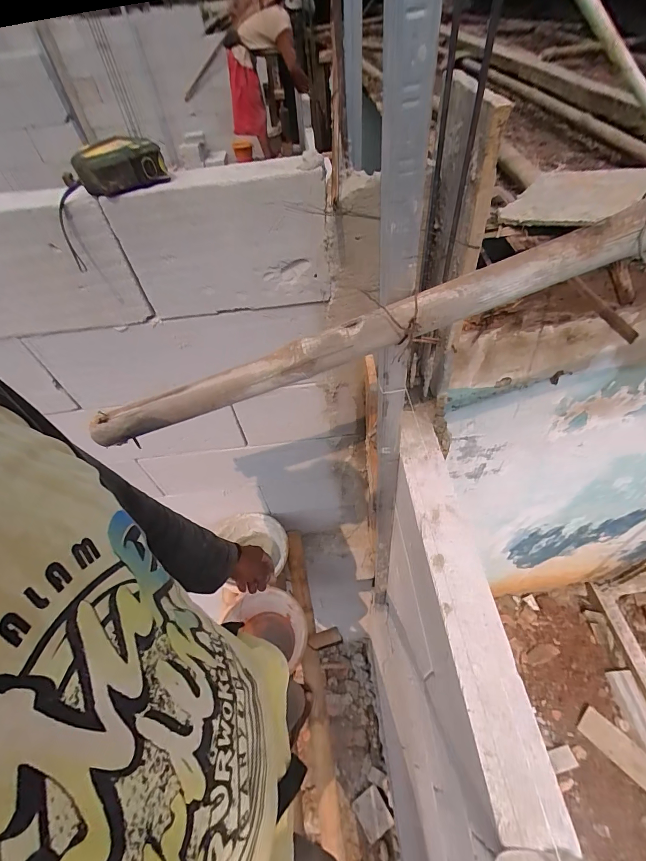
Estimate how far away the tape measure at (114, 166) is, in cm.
51.2
